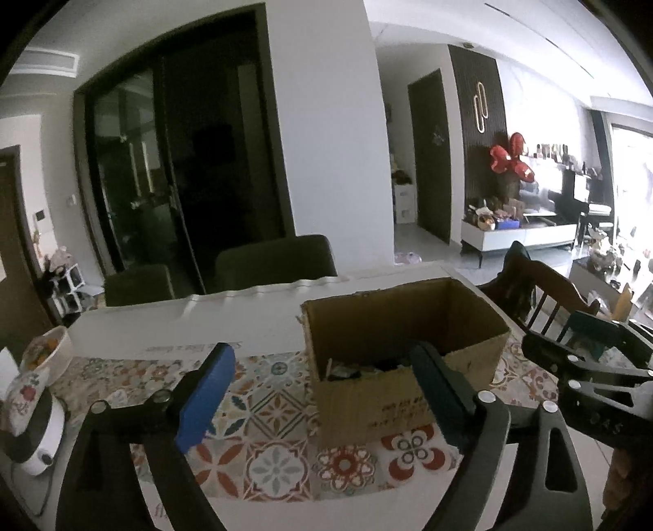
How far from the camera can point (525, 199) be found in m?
2.116

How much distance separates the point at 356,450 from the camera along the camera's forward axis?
10.80 inches

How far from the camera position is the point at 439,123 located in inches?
90.36

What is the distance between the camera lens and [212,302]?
0.679 metres

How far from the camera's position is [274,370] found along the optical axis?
0.429 metres

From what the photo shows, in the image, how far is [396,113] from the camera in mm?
3222

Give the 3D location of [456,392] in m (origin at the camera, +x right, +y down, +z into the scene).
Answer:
(0.050, 0.043, 0.078)

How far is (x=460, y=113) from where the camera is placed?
1814 millimetres

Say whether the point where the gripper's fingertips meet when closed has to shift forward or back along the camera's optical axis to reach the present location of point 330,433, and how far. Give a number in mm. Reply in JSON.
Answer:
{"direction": "forward", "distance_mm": 126}

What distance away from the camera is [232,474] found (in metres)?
0.247

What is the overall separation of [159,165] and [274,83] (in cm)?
88.5

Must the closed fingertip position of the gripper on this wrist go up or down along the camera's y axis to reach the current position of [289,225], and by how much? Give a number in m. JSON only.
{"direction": "up", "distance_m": 0.337}

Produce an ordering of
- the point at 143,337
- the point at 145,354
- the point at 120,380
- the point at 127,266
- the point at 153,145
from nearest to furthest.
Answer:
the point at 120,380, the point at 145,354, the point at 143,337, the point at 153,145, the point at 127,266

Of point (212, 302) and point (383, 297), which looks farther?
point (212, 302)

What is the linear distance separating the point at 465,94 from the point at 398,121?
66.48 inches

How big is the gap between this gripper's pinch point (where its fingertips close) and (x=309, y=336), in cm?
15.0

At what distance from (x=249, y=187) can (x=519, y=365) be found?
5.220ft

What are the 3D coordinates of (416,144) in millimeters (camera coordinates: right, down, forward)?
(1302, -1862, 2995)

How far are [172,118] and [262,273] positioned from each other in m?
1.334

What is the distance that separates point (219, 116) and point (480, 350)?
5.585 feet

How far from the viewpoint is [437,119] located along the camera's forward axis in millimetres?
2297

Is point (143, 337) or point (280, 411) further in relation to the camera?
point (143, 337)

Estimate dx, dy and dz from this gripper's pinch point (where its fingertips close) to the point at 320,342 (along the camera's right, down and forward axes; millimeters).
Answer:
(-4, 62, 236)

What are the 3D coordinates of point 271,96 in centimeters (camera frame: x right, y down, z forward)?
(-28.3, -97.9, 108.0)

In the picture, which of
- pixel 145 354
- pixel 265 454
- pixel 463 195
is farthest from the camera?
pixel 463 195

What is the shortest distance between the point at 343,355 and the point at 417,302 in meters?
0.143

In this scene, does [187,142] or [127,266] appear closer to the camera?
[187,142]
